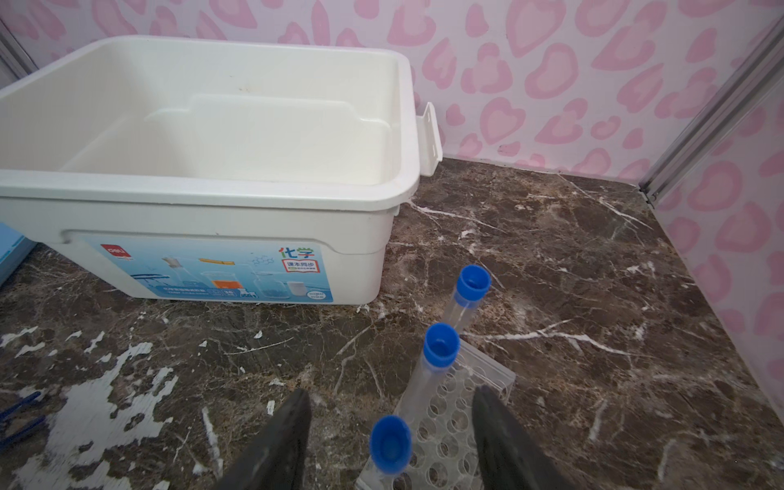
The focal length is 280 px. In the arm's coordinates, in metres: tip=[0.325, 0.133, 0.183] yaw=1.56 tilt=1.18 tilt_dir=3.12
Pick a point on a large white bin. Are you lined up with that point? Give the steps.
Large white bin: pixel (213, 169)
Going straight down, the gripper lands at: (385, 409)
Error right in the picture ≈ -0.244 m
Error up in the picture ≈ 0.313 m
Picture right, in the arm's axes = (cos(yaw), sin(yaw)) = (cos(1.56), sin(1.56)) = (0.011, 1.000)
Picture up, in the arm's axes = (-sin(yaw), cos(yaw)) = (-1.000, 0.011)
Move = error right × picture right + error up × picture up = -0.244 × (0.011, 1.000) + 0.313 × (-1.000, 0.011) = (-0.316, -0.241) m
Goal = tip + move = (0.325, 0.133) + (-0.316, -0.241) = (0.009, -0.108) m
Distance to move = √((-0.316)² + (-0.241)²) = 0.397 m
Lined up (within 0.02 m)? 0.397 ≥ 0.02, so no
